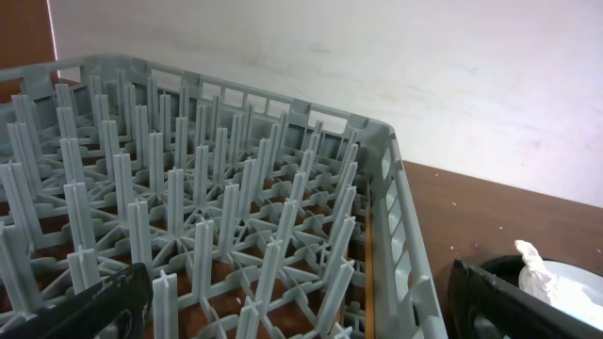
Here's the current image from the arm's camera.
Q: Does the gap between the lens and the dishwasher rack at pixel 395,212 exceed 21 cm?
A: yes
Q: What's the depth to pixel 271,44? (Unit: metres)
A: about 0.560 m
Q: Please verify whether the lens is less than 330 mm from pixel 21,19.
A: no
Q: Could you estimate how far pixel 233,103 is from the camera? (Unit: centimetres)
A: about 52.2 cm
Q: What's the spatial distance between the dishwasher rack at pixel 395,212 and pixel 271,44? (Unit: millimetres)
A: about 401 mm
